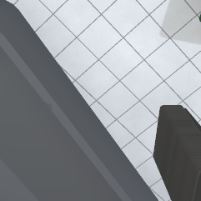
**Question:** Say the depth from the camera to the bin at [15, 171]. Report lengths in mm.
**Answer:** 261 mm

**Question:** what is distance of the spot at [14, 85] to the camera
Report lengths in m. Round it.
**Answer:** 0.23 m

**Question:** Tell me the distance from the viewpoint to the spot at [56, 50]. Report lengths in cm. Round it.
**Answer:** 22 cm

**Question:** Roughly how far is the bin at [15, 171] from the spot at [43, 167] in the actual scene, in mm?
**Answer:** 23 mm

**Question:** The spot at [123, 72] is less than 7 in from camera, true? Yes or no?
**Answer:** no

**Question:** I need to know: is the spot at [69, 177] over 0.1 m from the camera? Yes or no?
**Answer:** yes

